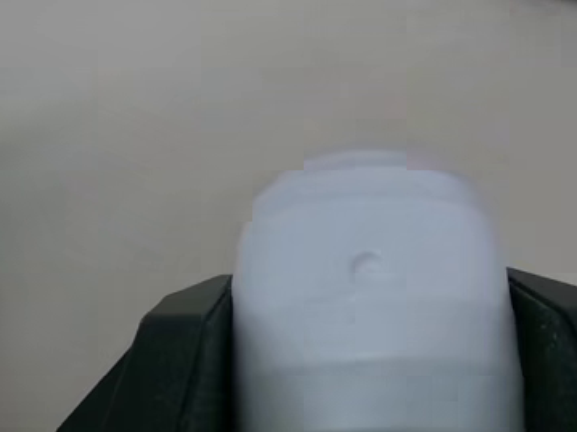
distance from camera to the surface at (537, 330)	3 inches
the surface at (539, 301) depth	3 inches
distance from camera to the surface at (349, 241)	3 inches
